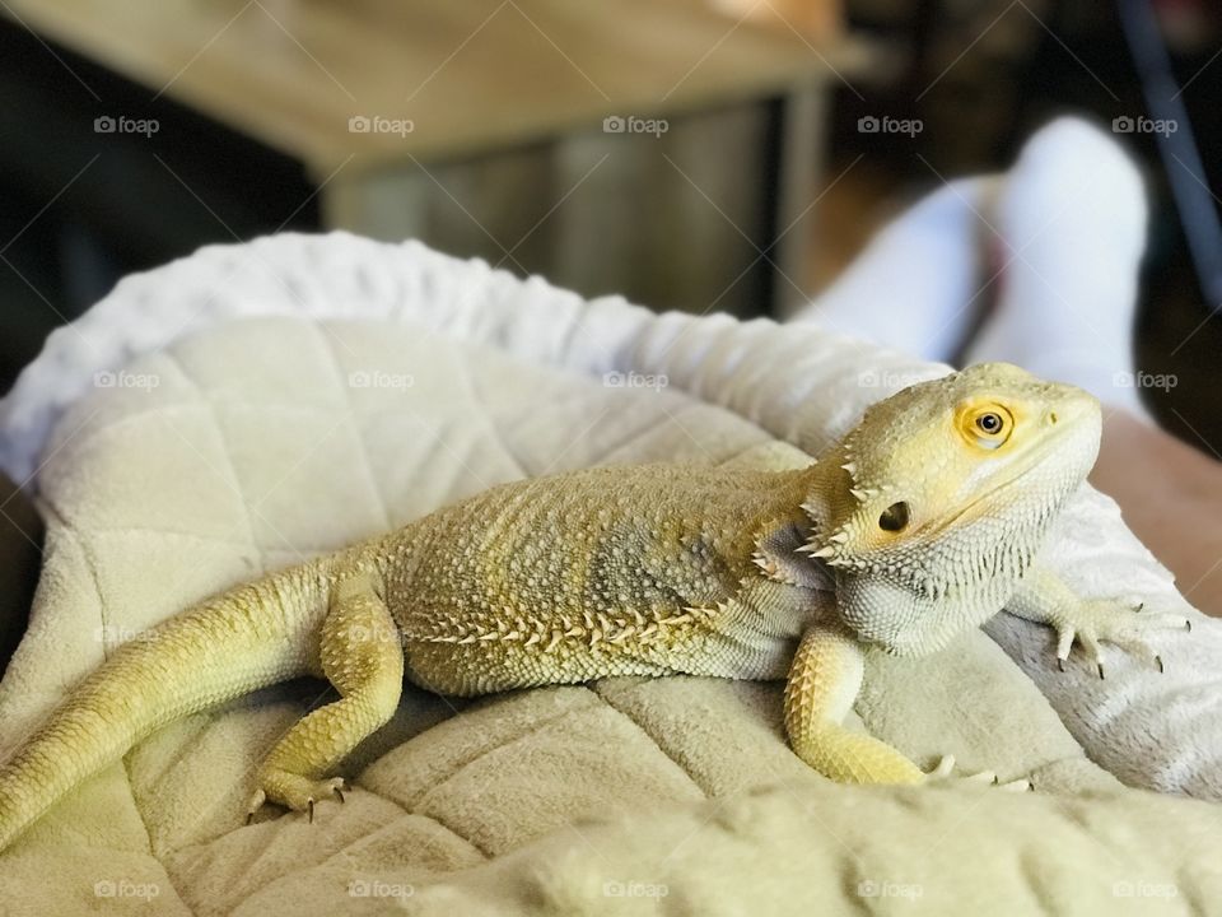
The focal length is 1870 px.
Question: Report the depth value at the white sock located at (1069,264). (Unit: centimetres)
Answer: 113.5

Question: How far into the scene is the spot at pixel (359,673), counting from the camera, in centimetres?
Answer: 88.6

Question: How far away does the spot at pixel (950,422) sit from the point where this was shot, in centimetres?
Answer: 78.2

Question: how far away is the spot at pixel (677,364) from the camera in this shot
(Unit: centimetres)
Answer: 107.2

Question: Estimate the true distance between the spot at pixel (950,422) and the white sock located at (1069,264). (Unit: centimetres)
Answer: 39.3

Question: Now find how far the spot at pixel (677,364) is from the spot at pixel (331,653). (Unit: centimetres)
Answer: 28.6

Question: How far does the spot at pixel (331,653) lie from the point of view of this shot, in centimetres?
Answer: 89.7

